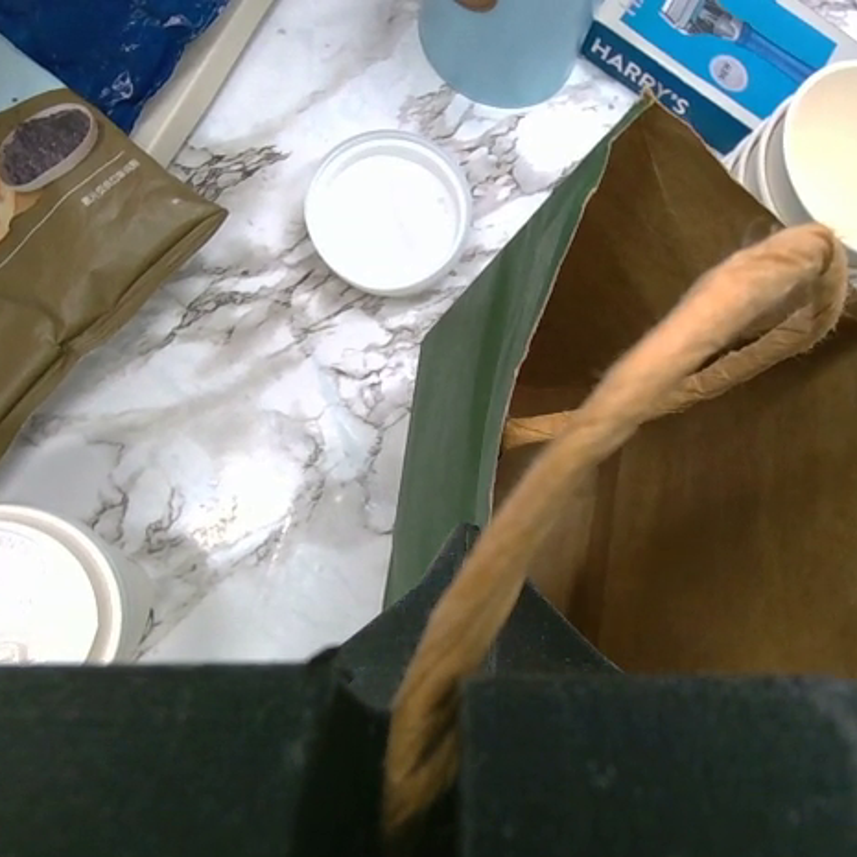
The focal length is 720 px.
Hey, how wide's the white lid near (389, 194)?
about 3.5 inches
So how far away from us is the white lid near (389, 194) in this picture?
about 16.3 inches
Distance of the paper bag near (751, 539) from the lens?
about 9.3 inches
